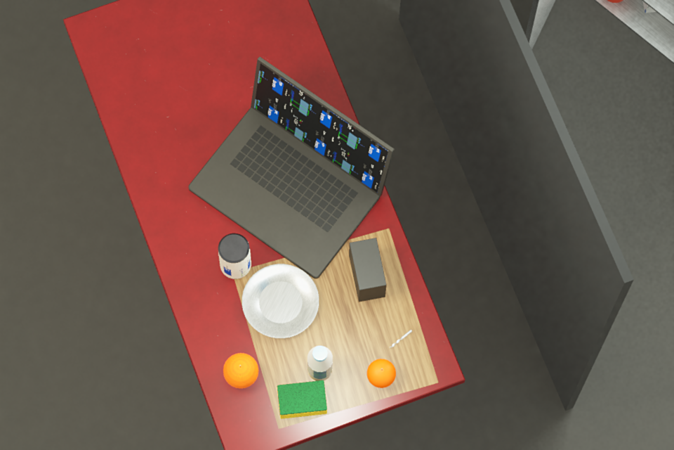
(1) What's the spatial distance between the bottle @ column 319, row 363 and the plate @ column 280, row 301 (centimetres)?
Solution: 21cm
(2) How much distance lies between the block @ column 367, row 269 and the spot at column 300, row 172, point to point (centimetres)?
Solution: 29cm
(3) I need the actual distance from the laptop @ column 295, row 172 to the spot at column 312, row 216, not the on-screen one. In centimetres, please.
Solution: 11cm
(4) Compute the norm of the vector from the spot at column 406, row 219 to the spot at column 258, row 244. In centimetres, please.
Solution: 84cm
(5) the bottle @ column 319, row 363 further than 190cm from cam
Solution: yes
